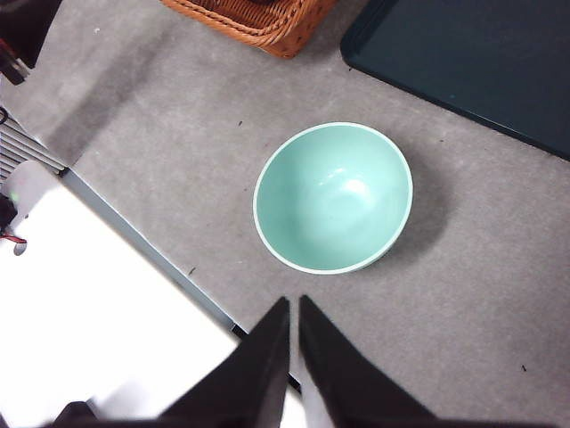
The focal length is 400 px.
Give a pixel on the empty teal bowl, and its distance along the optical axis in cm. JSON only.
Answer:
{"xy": [333, 197], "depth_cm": 34.4}

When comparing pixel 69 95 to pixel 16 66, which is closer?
pixel 16 66

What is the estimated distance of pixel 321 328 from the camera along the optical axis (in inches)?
3.86

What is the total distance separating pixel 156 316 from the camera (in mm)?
370

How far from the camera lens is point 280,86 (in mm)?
413

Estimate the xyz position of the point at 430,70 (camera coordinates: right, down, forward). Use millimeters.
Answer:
(123, -126, 359)

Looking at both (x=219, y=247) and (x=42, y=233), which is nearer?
(x=219, y=247)

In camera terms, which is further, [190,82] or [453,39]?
[190,82]

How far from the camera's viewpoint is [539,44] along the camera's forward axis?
0.33 meters

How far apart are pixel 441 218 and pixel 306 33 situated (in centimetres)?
22.9

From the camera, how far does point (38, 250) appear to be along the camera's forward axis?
44.6 centimetres

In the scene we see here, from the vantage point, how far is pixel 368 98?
37.5 centimetres

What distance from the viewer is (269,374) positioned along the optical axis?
0.270 feet

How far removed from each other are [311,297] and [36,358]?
0.29 metres

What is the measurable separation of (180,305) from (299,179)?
0.521 ft

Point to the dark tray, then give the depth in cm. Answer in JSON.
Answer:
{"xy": [481, 61], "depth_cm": 34.6}

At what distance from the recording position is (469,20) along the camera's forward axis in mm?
363

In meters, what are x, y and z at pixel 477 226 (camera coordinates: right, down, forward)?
(0.141, 0.010, 0.306)

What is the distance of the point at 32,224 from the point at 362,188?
380 millimetres
